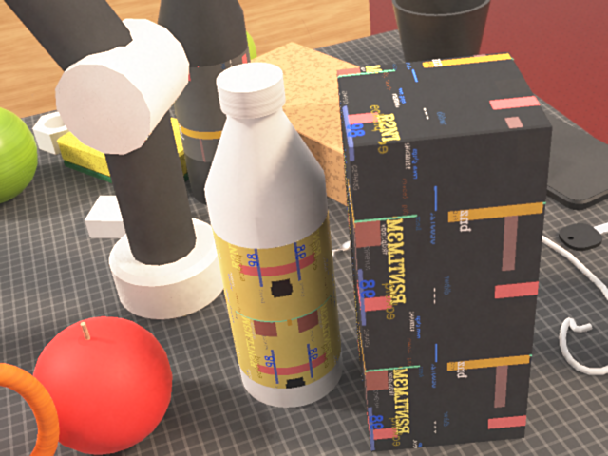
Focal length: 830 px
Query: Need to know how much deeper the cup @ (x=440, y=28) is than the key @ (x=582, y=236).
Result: 15.0 centimeters.
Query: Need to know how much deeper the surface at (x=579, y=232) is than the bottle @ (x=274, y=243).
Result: 16.3 centimeters.
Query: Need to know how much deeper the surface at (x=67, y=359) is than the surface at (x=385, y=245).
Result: 6.2 centimeters.
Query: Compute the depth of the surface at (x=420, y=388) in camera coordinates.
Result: 39.9 centimeters.
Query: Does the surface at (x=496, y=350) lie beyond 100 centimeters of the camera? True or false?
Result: False.
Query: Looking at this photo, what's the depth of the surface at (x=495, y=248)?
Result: 35.1 centimeters.
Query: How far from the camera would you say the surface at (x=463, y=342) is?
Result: 38.3 centimeters.
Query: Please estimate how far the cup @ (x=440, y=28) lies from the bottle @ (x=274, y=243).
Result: 37.9 centimeters.
